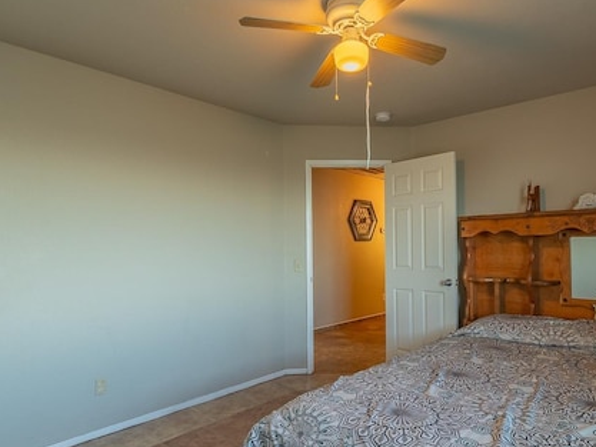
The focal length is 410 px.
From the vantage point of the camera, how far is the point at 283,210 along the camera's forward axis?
400 cm

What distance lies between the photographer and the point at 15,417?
8.17 feet

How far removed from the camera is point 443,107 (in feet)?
11.3

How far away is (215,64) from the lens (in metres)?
2.74

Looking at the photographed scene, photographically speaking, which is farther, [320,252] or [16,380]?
[320,252]

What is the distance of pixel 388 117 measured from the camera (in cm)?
365

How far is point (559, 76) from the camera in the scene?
2.71 m

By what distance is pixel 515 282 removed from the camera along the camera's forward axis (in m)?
3.05

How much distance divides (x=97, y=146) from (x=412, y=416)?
2.61 metres

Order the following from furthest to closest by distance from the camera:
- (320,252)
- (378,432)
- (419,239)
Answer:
1. (320,252)
2. (419,239)
3. (378,432)

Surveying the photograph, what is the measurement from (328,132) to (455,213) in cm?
148

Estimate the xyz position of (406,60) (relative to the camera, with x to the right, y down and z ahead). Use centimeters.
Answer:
(69, -101, 255)

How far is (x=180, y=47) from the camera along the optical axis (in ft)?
8.30

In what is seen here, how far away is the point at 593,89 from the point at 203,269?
3304 millimetres

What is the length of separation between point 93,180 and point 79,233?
366mm

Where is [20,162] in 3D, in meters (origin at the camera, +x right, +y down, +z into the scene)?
(-1.61, -0.35, 2.61)

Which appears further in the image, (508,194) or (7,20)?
(508,194)

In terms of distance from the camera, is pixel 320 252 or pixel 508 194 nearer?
pixel 508 194

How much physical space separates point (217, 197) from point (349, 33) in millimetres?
1983

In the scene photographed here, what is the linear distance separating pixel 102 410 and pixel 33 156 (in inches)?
66.5

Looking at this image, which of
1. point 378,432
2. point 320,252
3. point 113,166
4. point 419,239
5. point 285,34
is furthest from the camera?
point 320,252

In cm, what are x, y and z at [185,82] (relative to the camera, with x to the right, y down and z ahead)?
(-78, -99, 306)

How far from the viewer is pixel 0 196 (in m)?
2.53
